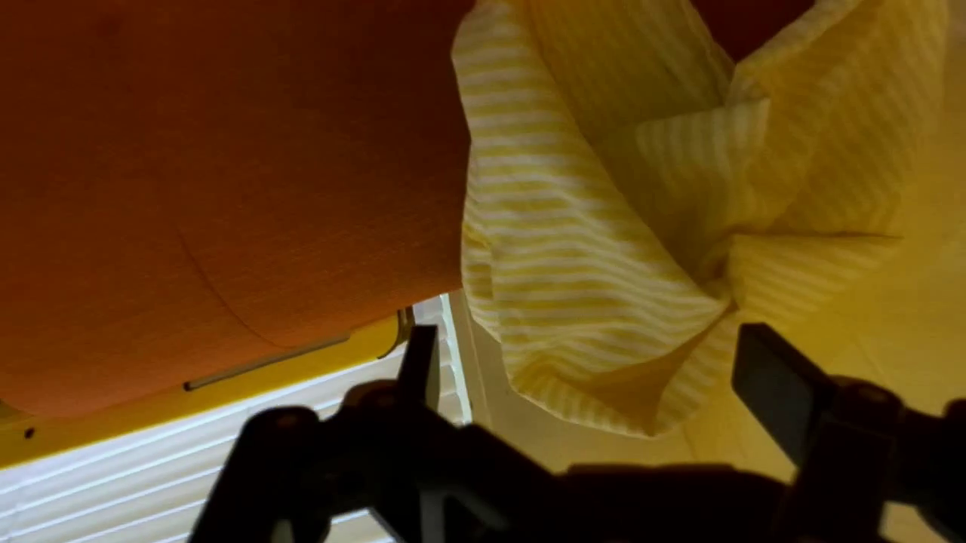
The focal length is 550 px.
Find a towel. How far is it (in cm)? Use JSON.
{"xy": [581, 257], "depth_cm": 23.0}
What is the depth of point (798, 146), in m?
0.24
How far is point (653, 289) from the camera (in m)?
0.22
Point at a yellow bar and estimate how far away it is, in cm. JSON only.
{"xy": [303, 364], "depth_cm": 39.9}
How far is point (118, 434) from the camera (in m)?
0.42
